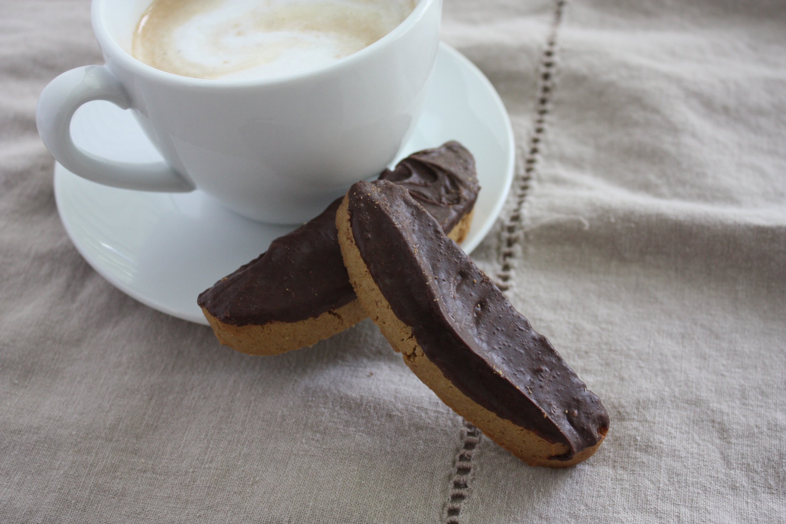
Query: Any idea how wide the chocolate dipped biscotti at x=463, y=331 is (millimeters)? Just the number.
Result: 32
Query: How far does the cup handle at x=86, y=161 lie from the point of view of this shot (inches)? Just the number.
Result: 11.3
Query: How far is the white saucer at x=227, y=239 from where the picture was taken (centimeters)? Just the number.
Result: 31.2
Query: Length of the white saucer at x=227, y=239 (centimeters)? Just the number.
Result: 15.4
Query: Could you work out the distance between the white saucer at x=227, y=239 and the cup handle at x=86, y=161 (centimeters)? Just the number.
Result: 5.2
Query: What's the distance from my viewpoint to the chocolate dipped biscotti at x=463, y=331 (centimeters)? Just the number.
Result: 24.9
